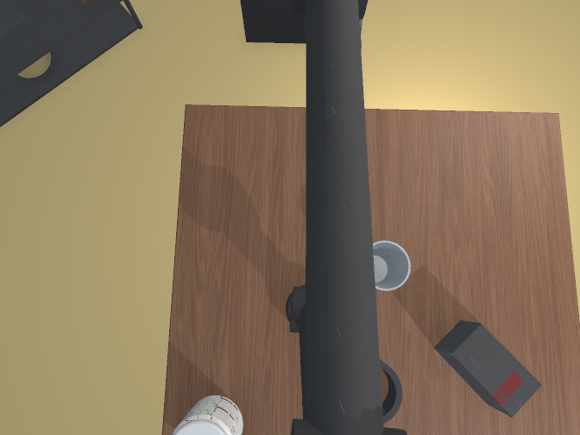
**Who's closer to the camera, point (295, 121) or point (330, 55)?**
point (330, 55)

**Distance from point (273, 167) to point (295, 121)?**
about 9.6 centimeters

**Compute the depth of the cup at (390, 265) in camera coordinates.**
about 70.2 centimeters

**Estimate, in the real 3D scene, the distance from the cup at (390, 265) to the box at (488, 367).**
about 20.1 centimeters

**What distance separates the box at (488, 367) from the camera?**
about 62.2 centimeters

